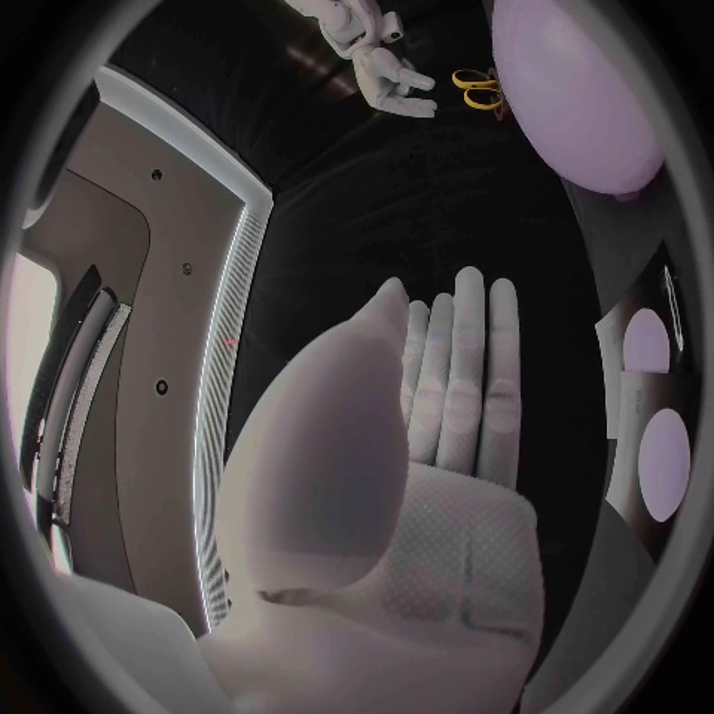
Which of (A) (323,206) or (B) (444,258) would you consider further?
(A) (323,206)

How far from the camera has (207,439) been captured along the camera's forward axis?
1.035 metres

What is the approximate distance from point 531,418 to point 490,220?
0.505 meters

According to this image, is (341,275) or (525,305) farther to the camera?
(341,275)

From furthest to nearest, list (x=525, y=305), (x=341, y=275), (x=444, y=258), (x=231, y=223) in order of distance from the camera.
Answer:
(x=231, y=223), (x=341, y=275), (x=444, y=258), (x=525, y=305)

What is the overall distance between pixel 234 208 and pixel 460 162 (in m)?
1.454

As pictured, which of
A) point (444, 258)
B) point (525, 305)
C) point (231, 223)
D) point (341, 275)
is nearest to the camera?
point (525, 305)

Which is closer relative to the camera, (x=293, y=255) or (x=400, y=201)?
(x=400, y=201)

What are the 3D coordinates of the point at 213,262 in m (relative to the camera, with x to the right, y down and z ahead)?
(-0.976, -0.506, 1.085)

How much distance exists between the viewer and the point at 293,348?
92.7 centimetres

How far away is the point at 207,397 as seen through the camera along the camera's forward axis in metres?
1.060

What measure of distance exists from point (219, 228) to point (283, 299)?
711 millimetres

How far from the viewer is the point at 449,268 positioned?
58.7 cm

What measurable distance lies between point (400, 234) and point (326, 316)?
409 millimetres

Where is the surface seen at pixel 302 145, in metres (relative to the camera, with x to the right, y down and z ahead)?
(-0.399, -1.193, 1.089)

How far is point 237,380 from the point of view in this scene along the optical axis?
118.0 centimetres

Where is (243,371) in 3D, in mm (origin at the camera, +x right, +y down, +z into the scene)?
(-738, 70, 1153)

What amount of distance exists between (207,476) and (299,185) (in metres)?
1.766

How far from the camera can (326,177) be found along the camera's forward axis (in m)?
1.106

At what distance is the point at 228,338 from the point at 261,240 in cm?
66.9

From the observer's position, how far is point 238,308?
1249 millimetres

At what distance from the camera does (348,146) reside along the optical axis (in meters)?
1.041

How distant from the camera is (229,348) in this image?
1.197 m
